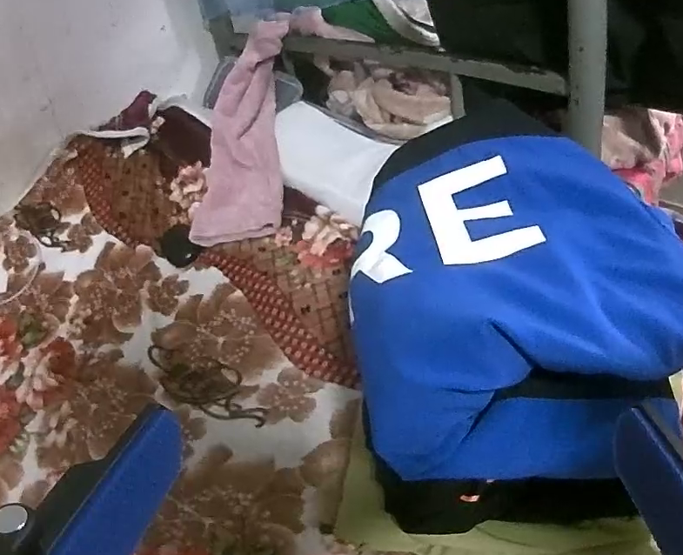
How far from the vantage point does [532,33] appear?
0.66 m

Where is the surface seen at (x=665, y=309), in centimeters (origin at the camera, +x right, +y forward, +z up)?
(22.1, 31.7, -2.4)

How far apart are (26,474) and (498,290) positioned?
702 millimetres

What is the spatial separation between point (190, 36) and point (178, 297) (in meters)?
0.68

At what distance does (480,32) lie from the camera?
0.71 m

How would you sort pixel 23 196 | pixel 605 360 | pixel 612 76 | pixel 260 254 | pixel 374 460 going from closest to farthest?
pixel 605 360 → pixel 374 460 → pixel 612 76 → pixel 260 254 → pixel 23 196

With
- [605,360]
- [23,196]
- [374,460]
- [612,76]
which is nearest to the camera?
[605,360]

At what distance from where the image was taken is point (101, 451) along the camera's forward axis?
64.9 cm

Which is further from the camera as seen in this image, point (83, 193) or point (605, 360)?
point (83, 193)

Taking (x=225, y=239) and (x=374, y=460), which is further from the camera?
(x=225, y=239)

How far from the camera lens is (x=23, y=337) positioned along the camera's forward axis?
832 mm

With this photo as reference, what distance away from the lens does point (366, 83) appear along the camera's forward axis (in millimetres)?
902

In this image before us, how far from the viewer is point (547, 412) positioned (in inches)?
13.42

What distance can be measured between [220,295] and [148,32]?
26.62 inches

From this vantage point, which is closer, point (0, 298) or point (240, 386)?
point (240, 386)

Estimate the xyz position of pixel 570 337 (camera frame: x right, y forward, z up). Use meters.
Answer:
(0.141, 0.306, -0.038)

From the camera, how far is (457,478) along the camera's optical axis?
1.163ft

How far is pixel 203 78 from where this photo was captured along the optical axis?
121.2 centimetres

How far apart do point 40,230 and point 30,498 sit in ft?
1.83

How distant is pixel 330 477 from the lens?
55.7 centimetres

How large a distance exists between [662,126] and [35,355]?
45.50 inches

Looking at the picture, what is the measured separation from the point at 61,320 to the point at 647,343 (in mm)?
883

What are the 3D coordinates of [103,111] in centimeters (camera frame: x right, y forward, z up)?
(-54.1, 106.7, 36.2)
